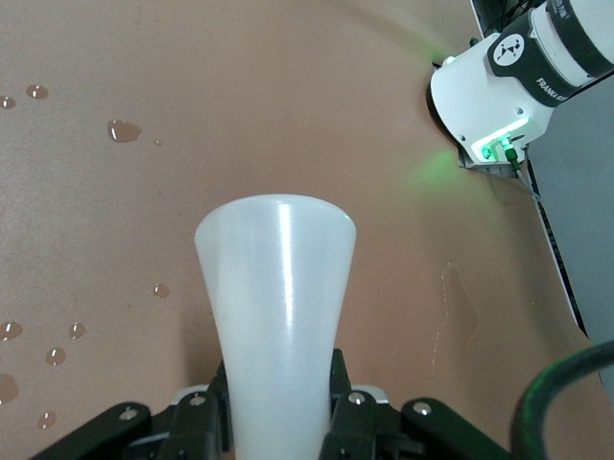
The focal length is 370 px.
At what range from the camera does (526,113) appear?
0.48m

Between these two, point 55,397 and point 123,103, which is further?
point 123,103

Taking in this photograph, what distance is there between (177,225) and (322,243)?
0.598ft

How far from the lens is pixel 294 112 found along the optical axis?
1.268ft

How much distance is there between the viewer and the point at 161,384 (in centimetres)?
24.2

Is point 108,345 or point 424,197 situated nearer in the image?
point 108,345

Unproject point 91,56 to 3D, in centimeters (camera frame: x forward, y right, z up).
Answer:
(28.6, -16.9, 13.7)

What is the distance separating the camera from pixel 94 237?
24.8cm

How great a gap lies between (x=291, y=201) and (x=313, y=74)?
340 mm

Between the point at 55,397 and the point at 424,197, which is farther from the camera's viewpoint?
the point at 424,197

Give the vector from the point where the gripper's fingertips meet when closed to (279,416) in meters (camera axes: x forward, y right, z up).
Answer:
(-0.043, 0.001, -0.001)

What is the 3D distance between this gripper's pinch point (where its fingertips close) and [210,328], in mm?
123

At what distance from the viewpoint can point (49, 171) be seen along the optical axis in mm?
246

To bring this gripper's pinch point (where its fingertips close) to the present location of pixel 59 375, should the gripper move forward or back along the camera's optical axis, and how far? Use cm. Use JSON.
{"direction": "forward", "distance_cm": 5.1}

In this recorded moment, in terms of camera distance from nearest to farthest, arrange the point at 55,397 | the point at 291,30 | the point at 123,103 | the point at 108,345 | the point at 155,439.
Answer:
1. the point at 155,439
2. the point at 55,397
3. the point at 108,345
4. the point at 123,103
5. the point at 291,30

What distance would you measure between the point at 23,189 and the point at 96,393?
137 mm

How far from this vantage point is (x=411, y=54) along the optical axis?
1.829ft

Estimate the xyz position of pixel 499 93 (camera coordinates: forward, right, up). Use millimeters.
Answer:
(473, 244, 178)

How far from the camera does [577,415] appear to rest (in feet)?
1.62

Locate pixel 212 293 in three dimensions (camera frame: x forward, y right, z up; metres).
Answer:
(0.139, -0.036, -0.023)

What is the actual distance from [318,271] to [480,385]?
0.37 meters

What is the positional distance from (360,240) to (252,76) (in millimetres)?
198

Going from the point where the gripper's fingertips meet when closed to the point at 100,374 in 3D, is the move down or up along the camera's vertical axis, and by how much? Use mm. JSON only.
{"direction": "down", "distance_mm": 28}

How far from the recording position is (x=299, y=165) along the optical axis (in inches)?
14.45

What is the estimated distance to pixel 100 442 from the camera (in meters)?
0.10

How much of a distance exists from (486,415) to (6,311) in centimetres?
43.9

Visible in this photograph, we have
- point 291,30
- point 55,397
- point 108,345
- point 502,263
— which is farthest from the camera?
point 502,263
